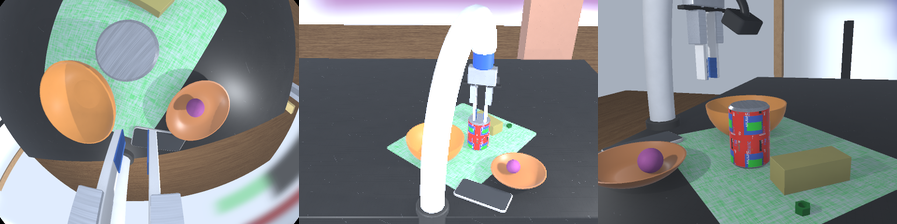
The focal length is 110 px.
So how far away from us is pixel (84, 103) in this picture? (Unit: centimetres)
The depth is 25.8 cm.

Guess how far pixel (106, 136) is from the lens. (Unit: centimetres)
22.4 cm or so.

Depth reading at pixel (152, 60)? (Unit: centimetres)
11.4 cm, roughly.

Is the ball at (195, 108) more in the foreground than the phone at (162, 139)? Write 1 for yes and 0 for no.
1

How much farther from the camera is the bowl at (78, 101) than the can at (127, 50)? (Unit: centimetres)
The bowl at (78, 101) is 14.7 cm farther back.

